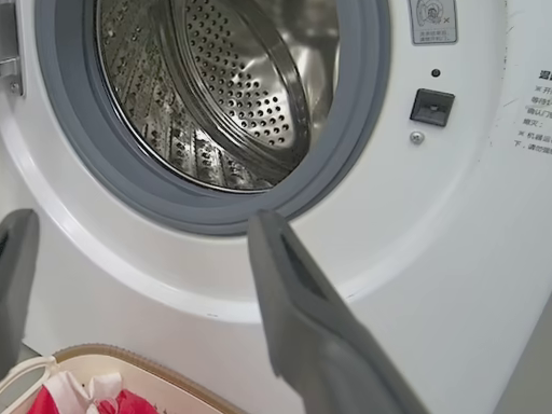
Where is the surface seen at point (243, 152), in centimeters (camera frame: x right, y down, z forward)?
(-5.0, -8.1, 79.6)

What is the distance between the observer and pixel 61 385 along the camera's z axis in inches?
20.26

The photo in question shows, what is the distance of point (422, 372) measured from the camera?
0.44m

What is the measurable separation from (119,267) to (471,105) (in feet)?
1.17

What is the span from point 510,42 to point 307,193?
0.17m

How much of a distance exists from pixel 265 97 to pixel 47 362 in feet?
1.54

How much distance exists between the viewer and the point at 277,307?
9.1 centimetres

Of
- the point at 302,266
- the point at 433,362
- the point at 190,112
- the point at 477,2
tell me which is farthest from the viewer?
the point at 190,112

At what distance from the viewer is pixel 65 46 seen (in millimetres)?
500

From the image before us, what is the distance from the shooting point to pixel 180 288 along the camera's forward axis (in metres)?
0.53

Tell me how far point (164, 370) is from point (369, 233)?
0.889ft

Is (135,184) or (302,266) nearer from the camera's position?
(302,266)

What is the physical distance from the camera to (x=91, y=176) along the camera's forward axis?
0.53m

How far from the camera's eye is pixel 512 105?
344mm

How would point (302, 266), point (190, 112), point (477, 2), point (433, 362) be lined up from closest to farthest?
point (302, 266) < point (477, 2) < point (433, 362) < point (190, 112)

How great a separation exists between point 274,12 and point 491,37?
18.10 inches

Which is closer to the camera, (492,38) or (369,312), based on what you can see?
(492,38)

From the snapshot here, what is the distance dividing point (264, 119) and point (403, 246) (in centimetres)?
41.7

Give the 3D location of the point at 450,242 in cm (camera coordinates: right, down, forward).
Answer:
(10.9, 2.2, 39.1)

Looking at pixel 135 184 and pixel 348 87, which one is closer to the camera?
pixel 348 87

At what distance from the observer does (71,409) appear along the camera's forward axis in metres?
0.51

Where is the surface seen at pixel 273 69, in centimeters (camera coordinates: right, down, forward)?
(-0.6, -19.8, 77.9)

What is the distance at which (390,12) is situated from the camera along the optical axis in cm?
36.6
